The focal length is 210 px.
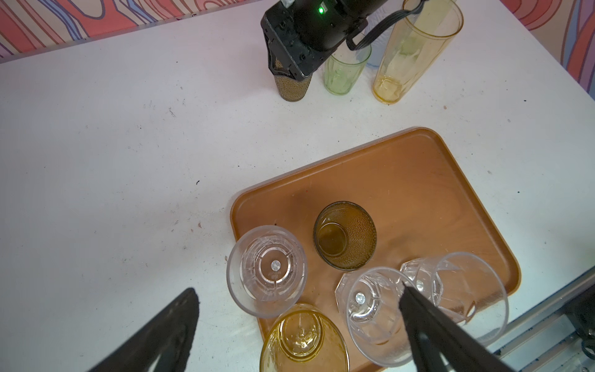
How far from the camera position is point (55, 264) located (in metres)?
0.290

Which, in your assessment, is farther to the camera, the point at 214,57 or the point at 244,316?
the point at 214,57

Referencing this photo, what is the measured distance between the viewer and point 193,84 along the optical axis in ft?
1.285

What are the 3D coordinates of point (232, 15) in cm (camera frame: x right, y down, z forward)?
(-14.5, -33.8, 45.1)

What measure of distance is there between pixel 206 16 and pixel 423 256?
597 millimetres

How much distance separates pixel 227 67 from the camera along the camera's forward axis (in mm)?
408

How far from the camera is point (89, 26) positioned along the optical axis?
0.422 m

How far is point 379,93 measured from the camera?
389mm

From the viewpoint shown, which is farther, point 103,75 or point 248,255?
point 103,75

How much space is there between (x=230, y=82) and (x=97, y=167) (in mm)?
255

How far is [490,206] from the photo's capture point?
349 mm

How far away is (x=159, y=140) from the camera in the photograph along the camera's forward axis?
35.4cm

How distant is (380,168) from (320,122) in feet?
0.429

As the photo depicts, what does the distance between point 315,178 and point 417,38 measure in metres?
0.226

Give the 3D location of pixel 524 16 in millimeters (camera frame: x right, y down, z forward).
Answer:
(574, -395, 531)

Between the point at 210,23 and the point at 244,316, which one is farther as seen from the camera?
the point at 210,23

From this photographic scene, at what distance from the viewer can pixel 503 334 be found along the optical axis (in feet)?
0.964

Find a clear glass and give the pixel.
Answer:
[267,267]
